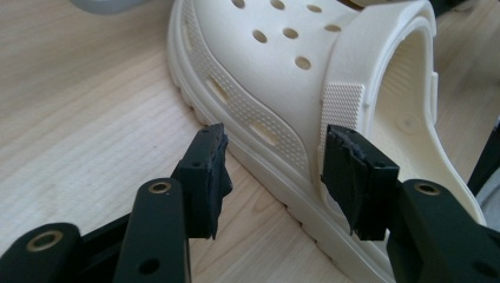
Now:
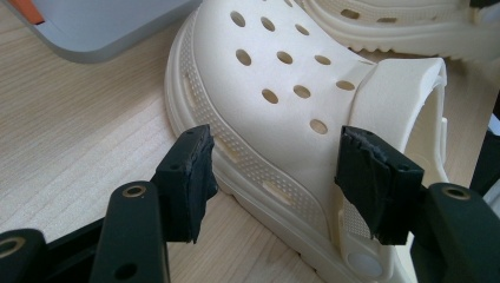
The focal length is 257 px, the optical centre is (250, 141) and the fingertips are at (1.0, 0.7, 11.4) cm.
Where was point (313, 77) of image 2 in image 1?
[302, 21]
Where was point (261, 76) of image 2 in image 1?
[253, 18]
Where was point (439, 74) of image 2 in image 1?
[420, 14]
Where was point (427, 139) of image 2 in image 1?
[417, 94]
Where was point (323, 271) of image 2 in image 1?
[309, 225]
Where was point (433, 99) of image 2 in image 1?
[420, 46]
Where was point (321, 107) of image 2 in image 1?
[306, 46]
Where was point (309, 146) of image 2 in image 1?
[293, 81]
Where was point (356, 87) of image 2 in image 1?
[341, 30]
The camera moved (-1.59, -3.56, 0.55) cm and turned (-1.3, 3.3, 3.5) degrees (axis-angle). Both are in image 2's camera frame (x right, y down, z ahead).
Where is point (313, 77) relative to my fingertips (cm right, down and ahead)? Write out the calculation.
In image 1: (302, 21)
Lens distortion: small
Without the rotation = (302, 21) rotated by (1.3, -3.3, -3.5) degrees = (280, 12)
Disparity in y = 12 - 77 = -65 px
Pixels from centre = 12 - 141 = -129 px
Depth = (focal length · move down - pixels from centre · move ahead) / disparity = (257 · (-3.56) - (-129) · 0.55) / (-65) = (-914.92 - (-70.95)) / (-65) = -843.97 / (-65) = 13.0 cm
Right of the camera = (x - centre x) · depth / focal length = (313 - 250) · 13.0 / 257 = 3.2 cm
Down from the camera = (y - centre y) · depth / focal length = (77 - 141) · 13.0 / 257 = -3.2 cm
From the fingertips = (right, down, depth) - fingertips = (3.2, -3.2, 13.0) - (1.0, 0.7, 11.4) = (2.2, -3.9, 1.6) cm
Is that point where the fingertips would close? no
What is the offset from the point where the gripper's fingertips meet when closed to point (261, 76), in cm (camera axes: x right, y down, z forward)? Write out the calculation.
In image 1: (253, 18)
Lens distortion: small
Without the rotation = (253, 18) rotated by (1.3, -3.3, -3.5) degrees = (230, 11)
Disparity in y = 11 - 76 = -65 px
Pixels from centre = 11 - 141 = -130 px
Depth = (focal length · move down - pixels from centre · move ahead) / disparity = (257 · (-3.56) - (-130) · 0.55) / (-65) = (-914.92 - (-71.5)) / (-65) = -843.42 / (-65) = 13.0 cm
Right of the camera = (x - centre x) · depth / focal length = (261 - 250) · 13.0 / 257 = 0.6 cm
Down from the camera = (y - centre y) · depth / focal length = (76 - 141) · 13.0 / 257 = -3.3 cm
From the fingertips = (right, down, depth) - fingertips = (0.6, -3.3, 13.0) - (1.0, 0.7, 11.4) = (-0.4, -4.0, 1.6) cm
Is that point where the fingertips would close? no
